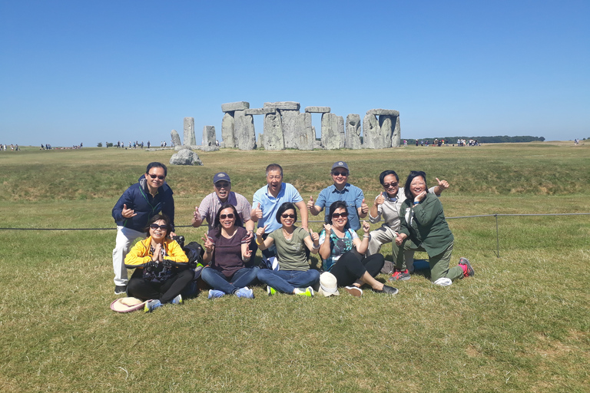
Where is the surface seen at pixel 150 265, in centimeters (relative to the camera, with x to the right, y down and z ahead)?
(-193, 92, 552)

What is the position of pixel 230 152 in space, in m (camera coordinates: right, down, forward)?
(-5.63, -3.88, 36.19)

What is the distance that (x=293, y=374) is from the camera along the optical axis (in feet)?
12.7

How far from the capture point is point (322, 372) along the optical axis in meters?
3.88

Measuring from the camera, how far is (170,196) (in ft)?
20.4

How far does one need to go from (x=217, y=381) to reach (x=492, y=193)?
671 inches

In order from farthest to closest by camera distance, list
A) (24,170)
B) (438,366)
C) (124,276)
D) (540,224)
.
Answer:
(24,170)
(540,224)
(124,276)
(438,366)

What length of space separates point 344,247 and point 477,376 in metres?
2.71

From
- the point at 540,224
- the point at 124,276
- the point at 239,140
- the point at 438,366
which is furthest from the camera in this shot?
the point at 239,140

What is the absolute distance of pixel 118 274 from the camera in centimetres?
591

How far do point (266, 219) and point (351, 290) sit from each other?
5.77 ft

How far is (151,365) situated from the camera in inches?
159

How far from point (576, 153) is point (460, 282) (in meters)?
27.4

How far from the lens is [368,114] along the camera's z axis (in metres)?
42.0

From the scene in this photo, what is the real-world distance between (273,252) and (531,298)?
12.1 feet

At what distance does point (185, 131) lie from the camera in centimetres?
4459

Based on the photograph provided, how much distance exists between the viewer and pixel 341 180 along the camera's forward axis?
263 inches

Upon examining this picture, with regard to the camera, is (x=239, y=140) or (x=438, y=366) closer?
(x=438, y=366)

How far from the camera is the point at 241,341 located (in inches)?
177

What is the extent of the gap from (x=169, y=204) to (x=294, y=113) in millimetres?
34872

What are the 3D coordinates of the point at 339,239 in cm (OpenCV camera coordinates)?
(67, 64, 616)

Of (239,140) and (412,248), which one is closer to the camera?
(412,248)

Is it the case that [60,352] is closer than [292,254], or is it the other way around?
[60,352]
